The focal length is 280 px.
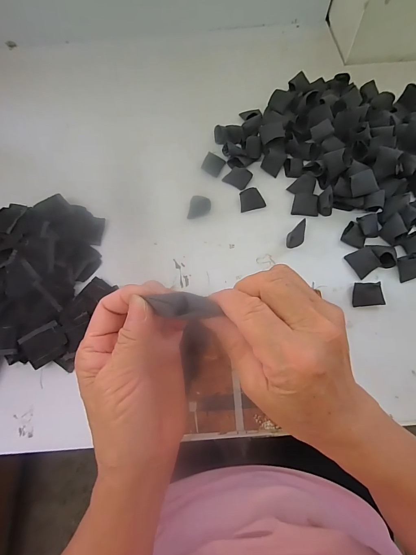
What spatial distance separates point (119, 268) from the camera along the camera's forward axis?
454 millimetres

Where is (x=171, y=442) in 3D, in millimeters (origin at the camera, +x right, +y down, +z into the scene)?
(-24, 106, 183)

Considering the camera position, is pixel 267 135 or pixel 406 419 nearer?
pixel 406 419

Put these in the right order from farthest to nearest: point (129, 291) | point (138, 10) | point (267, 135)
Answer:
point (138, 10) → point (267, 135) → point (129, 291)

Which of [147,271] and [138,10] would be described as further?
[138,10]

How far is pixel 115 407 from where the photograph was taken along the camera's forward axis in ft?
0.506

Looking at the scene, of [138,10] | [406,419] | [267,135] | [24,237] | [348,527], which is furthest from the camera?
[138,10]

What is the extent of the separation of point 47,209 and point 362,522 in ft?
1.861

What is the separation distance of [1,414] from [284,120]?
2.109ft

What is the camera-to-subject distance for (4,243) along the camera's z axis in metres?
0.417

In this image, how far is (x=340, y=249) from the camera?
45.6 centimetres

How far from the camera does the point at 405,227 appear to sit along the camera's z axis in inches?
16.50

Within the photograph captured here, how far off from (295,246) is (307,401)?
1.137ft

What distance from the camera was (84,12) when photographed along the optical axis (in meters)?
0.686

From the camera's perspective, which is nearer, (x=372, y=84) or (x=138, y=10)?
(x=372, y=84)

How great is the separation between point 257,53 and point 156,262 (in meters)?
0.673

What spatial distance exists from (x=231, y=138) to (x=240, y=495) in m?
0.554

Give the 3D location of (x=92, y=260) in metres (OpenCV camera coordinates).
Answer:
(-0.185, -0.028, 0.455)

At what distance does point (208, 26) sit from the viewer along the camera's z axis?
0.748 m

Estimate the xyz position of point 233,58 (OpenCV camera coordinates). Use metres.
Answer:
(0.068, -0.596, 0.774)

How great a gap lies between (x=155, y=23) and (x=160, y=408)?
94.0cm

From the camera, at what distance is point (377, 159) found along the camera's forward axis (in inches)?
17.91

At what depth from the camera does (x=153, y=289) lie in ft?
0.590
